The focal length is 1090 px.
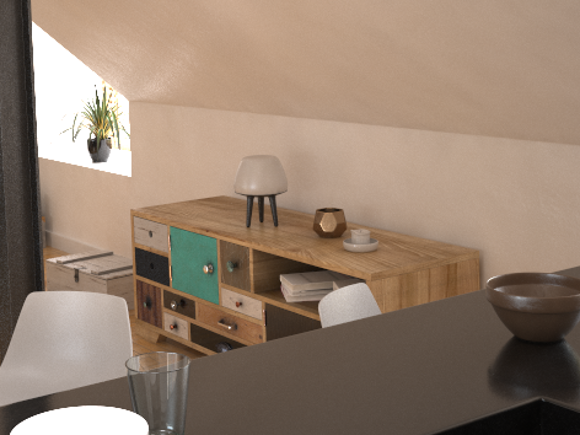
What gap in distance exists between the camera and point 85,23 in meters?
5.55

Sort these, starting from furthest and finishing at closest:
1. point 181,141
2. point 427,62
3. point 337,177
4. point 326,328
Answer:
1. point 181,141
2. point 337,177
3. point 427,62
4. point 326,328

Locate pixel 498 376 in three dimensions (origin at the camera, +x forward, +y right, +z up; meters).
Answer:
(2.08, 0.38, -0.29)

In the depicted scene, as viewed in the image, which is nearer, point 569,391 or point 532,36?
point 569,391

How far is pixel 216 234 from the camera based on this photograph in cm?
480

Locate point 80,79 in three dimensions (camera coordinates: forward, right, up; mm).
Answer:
(7828, -1531, 1006)

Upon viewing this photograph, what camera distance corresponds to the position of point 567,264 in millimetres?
4077

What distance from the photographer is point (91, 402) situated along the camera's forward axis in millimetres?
1961

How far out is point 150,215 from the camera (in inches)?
206

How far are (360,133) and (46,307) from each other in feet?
7.32

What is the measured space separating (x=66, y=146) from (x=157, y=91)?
208 cm

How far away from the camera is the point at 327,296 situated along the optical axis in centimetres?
285

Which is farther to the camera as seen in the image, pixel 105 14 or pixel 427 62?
pixel 105 14

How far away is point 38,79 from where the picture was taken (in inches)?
300

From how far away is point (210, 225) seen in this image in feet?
16.2

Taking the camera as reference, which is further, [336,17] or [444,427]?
[336,17]

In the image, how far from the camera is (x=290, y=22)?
4.23m

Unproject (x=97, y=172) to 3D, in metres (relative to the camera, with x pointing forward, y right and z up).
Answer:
(6.89, -1.23, 0.28)

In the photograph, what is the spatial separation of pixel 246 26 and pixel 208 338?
4.70 feet

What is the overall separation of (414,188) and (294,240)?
0.55 meters

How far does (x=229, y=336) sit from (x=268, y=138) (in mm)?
1080

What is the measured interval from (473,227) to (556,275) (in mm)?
2043

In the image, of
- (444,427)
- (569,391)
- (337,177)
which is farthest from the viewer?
(337,177)
